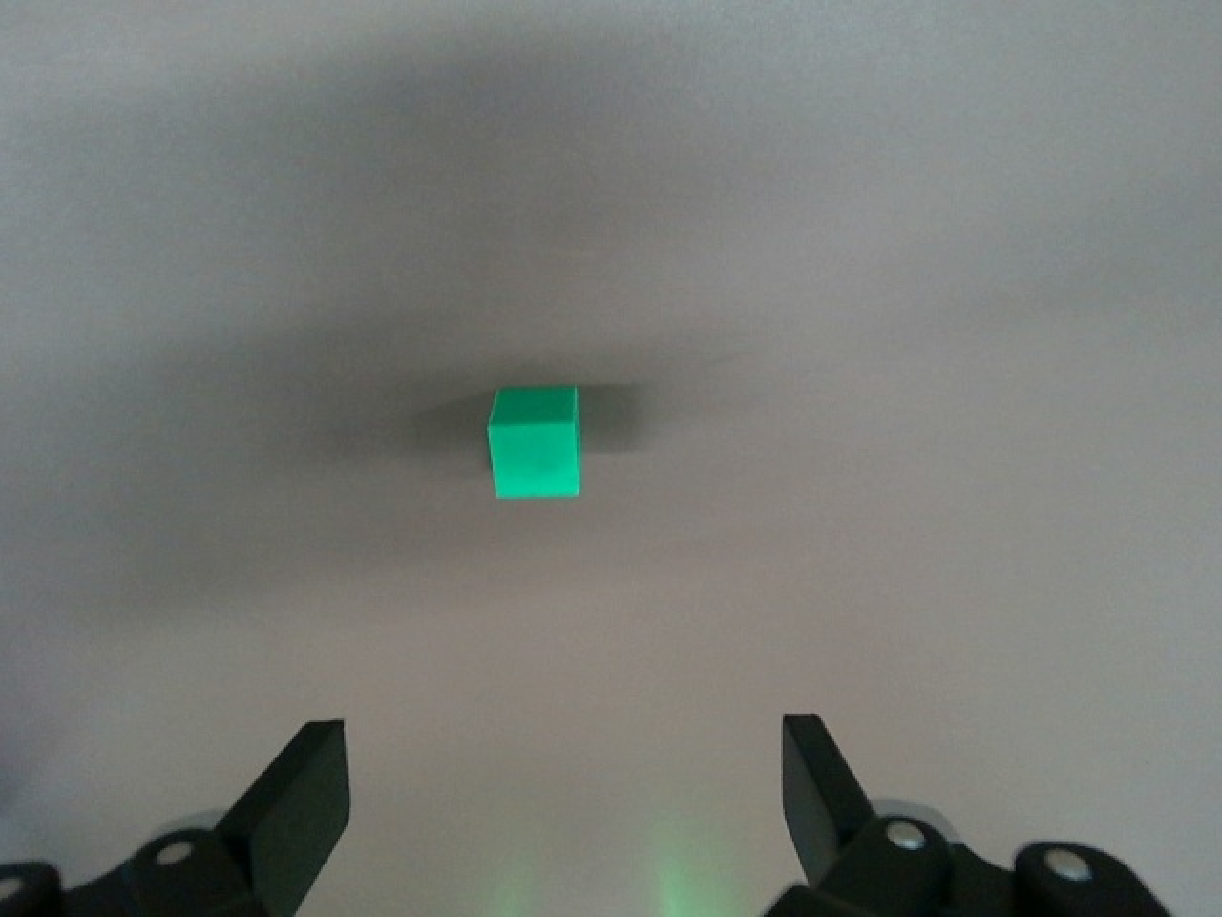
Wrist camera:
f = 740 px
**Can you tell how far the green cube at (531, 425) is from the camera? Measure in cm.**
29.9 cm

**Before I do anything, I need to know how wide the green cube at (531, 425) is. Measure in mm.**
37 mm

